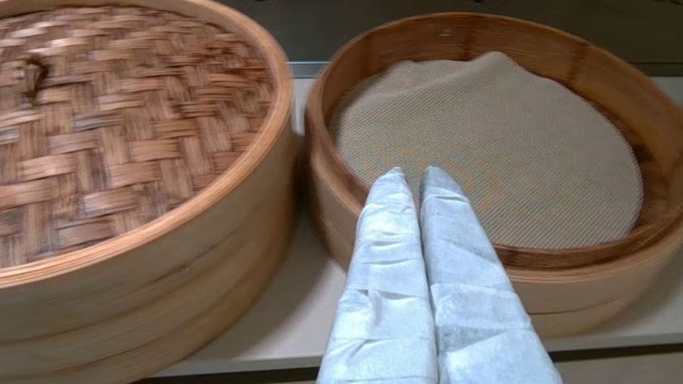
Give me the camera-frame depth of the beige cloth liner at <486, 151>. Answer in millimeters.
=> 386
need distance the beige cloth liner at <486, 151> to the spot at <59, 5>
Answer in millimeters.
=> 333
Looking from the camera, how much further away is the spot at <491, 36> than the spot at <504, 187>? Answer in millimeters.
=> 86
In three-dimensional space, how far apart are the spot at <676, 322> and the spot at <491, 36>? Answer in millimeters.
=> 266
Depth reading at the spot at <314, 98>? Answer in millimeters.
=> 356
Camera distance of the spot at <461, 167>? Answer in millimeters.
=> 374
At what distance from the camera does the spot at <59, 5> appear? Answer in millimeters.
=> 396
